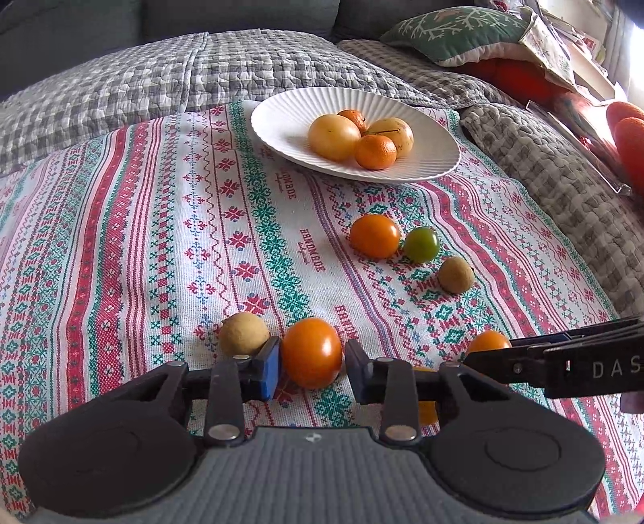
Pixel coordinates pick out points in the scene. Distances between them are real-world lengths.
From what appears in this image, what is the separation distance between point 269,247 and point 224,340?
0.278 ft

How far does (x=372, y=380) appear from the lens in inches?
4.10

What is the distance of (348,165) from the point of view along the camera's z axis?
25.3cm

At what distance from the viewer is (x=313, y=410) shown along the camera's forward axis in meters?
0.15

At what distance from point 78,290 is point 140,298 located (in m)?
0.06

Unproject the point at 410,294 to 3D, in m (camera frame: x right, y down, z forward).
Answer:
(0.066, 0.013, 0.195)

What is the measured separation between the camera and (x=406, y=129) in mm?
259

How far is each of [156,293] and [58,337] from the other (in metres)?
0.08

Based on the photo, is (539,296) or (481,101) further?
(481,101)

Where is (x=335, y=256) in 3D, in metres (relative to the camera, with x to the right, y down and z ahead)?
(0.016, -0.014, 0.211)

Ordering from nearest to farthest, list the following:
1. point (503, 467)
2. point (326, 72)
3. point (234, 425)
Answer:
point (503, 467), point (234, 425), point (326, 72)

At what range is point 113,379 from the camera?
0.440ft

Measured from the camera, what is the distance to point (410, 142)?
263 mm

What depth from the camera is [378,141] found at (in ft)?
0.78

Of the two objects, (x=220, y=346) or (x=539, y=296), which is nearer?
(x=220, y=346)

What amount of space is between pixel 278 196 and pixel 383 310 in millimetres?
122

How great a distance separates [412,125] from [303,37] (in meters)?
0.53

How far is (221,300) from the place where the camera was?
175 mm

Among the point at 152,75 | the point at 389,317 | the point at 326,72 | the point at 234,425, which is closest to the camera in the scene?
the point at 234,425

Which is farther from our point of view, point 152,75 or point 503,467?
point 152,75

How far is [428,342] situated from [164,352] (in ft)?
0.51

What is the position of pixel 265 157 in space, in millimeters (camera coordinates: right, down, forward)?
(-44, -108, 257)

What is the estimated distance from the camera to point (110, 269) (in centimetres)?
17.6
